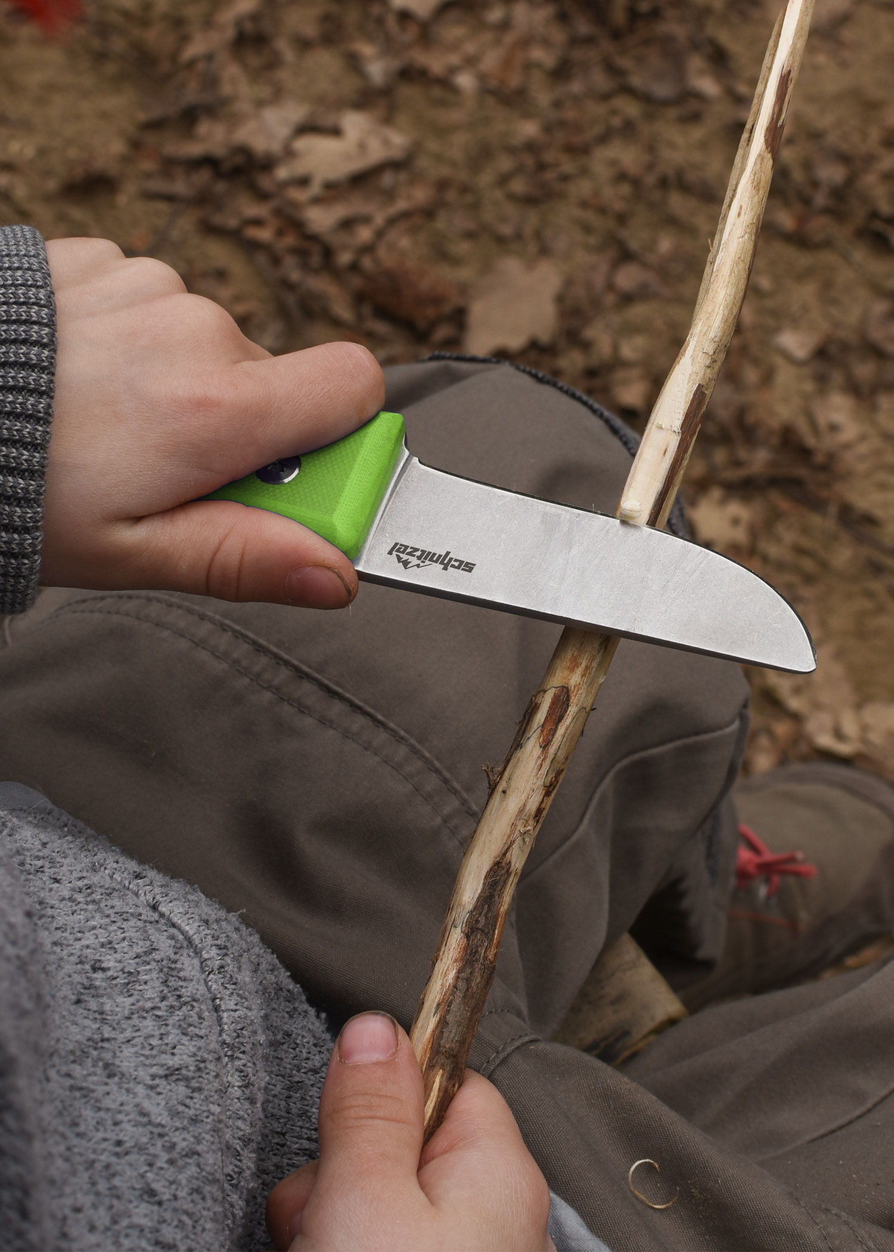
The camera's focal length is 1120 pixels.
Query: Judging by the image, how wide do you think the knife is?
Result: Probably around 0.023 metres.
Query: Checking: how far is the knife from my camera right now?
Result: Around 0.235 metres.
